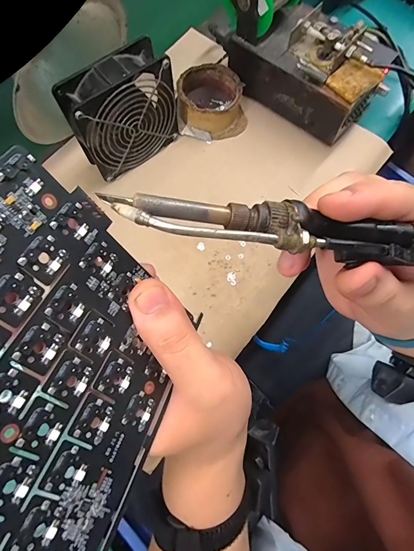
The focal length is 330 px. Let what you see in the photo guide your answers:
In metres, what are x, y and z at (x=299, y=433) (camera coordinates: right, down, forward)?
(0.099, 0.171, 0.351)

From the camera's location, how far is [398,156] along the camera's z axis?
103.2 centimetres

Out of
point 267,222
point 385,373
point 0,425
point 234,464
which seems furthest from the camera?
point 385,373

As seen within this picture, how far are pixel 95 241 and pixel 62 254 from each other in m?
0.016

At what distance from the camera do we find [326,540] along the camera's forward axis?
26.0cm

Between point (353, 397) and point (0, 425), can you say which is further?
point (353, 397)

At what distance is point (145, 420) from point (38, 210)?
0.344ft

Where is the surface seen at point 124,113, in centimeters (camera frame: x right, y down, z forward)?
(-8.9, -17.4, 35.0)

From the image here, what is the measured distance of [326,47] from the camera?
15.42 inches

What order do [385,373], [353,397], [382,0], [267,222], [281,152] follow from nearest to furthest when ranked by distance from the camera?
[267,222]
[385,373]
[353,397]
[281,152]
[382,0]

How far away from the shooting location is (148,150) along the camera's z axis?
0.422 metres

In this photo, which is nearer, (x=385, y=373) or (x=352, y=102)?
(x=385, y=373)

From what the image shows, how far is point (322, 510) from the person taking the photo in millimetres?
280

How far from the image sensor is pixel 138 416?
153 millimetres

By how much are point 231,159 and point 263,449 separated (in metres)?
0.344

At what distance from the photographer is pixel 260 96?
44.4cm

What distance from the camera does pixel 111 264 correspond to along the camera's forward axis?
149 mm

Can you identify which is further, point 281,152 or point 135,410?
point 281,152

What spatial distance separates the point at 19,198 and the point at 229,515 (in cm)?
22.5

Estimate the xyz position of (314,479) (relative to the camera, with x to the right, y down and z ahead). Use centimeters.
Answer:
(10.0, 19.0, 30.3)

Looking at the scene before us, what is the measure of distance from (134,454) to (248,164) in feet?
1.231

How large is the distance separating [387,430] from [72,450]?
0.279 metres

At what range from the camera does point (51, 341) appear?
0.127 meters
